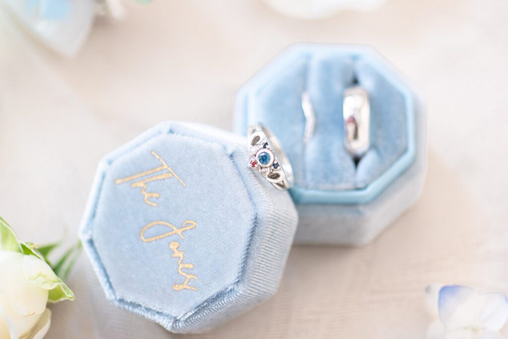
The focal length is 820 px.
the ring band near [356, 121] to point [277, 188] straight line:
33 mm
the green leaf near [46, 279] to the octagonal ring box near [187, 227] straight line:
39 mm
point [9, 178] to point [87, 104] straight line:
36 mm
